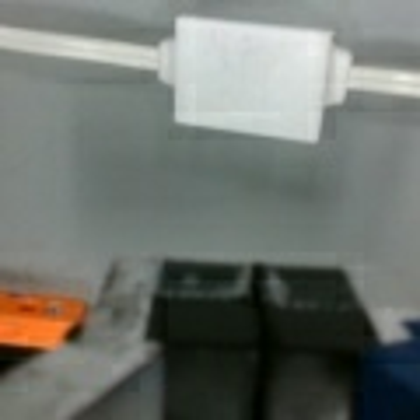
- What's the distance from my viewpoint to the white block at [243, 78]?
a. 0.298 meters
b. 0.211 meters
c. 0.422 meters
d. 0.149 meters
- d.
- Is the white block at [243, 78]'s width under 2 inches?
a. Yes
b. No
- a.
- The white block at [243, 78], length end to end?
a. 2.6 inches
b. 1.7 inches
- b.
